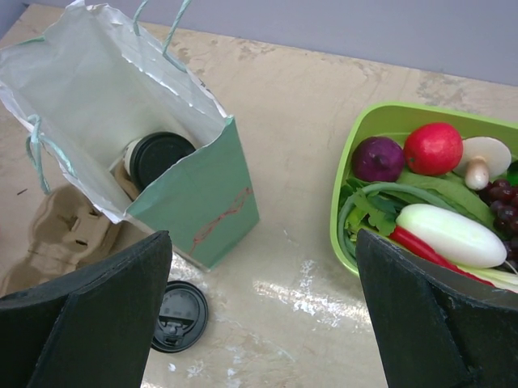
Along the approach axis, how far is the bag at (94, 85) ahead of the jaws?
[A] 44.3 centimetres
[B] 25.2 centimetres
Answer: [B]
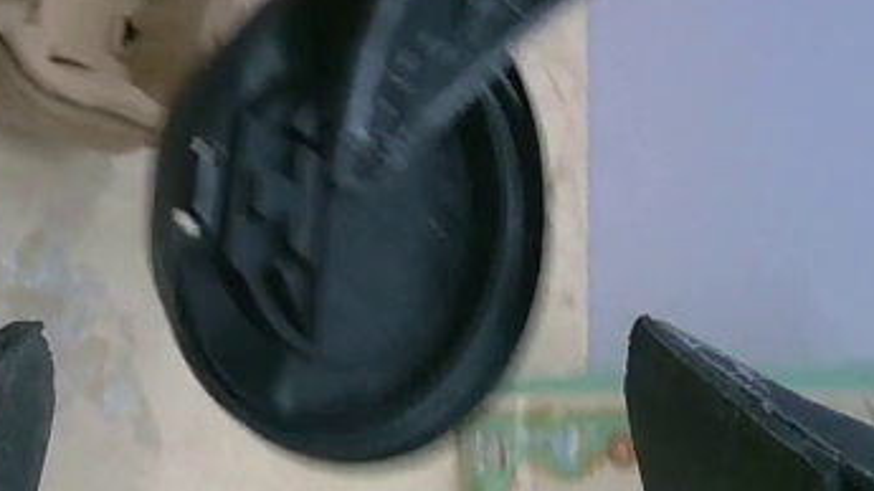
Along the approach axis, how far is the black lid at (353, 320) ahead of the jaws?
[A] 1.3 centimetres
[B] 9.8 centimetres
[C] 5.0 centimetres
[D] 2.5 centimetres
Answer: [D]
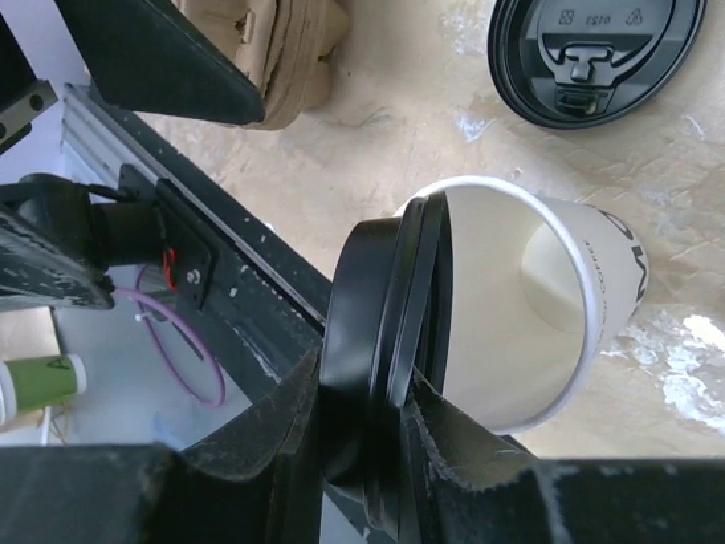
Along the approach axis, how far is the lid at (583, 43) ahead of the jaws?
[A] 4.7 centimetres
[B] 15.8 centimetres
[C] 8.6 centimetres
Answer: [B]
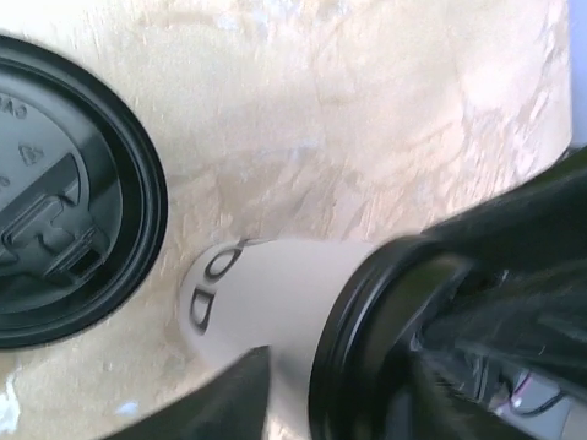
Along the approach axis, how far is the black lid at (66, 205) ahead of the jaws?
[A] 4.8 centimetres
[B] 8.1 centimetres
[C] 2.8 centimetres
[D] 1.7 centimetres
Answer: [A]
